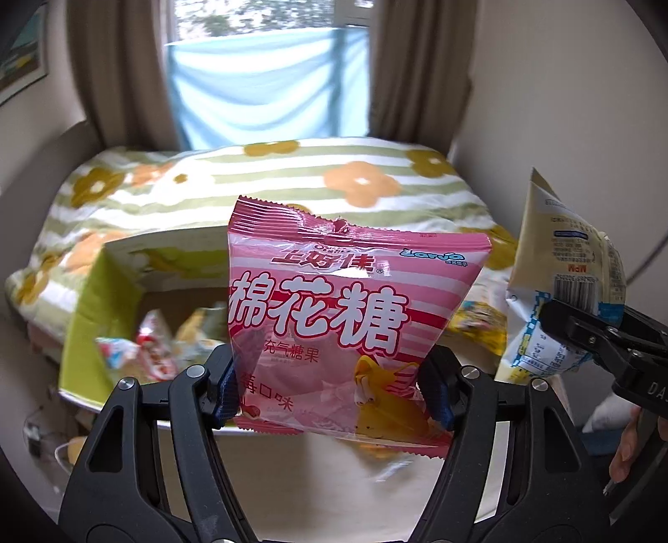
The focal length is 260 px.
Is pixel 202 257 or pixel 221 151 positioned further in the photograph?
pixel 221 151

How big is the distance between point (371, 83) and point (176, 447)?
1.37 metres

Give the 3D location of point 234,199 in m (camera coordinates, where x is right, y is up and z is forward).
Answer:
(-0.365, 0.217, 0.881)

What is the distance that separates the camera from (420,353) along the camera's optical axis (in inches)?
3.03

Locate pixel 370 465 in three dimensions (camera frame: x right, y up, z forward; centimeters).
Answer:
(4.5, -25.2, 23.3)

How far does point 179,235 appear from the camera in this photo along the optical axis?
0.33m

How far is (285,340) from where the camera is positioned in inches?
3.22

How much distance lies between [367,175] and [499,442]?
99.5cm

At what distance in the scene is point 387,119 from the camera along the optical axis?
3.975ft

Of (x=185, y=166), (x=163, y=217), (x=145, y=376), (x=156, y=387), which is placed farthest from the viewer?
(x=185, y=166)

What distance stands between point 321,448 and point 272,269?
0.28 metres

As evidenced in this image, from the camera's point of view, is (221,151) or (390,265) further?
(221,151)

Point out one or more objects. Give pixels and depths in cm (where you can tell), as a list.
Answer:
- open green box (90,301)
- pink bag (355,330): 7.9 cm

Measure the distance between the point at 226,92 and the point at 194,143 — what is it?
34.4 centimetres

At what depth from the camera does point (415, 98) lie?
3.618ft

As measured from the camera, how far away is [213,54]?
0.88m

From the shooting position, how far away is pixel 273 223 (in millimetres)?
101

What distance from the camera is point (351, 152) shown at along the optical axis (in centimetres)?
112.1
